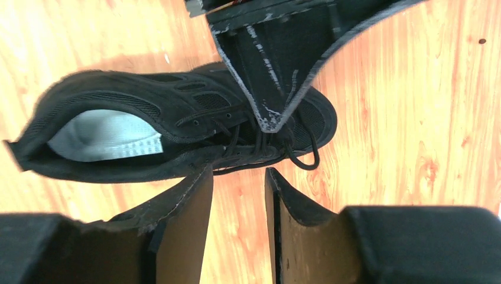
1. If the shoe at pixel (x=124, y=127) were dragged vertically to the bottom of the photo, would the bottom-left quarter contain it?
yes
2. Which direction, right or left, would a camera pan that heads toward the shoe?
left
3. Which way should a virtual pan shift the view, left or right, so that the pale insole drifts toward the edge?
right
